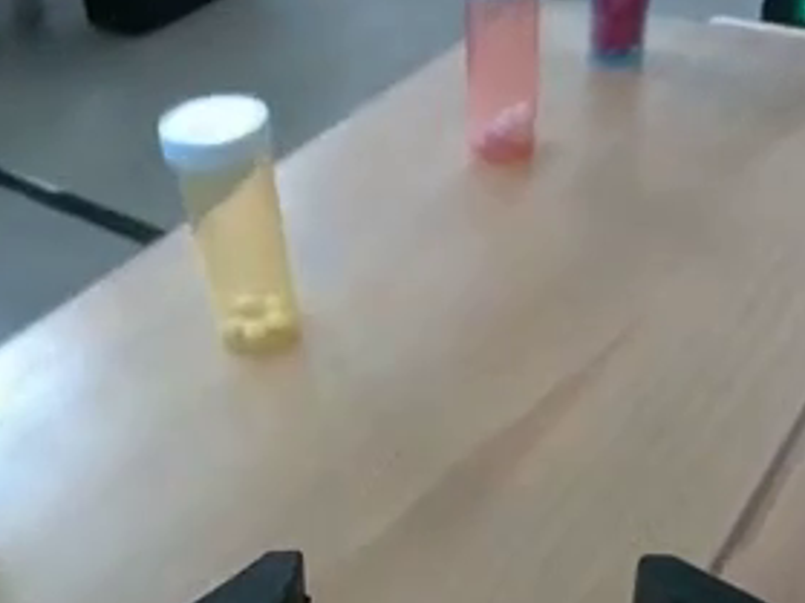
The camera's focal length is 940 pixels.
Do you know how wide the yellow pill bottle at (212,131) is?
22mm
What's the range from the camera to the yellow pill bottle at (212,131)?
216mm
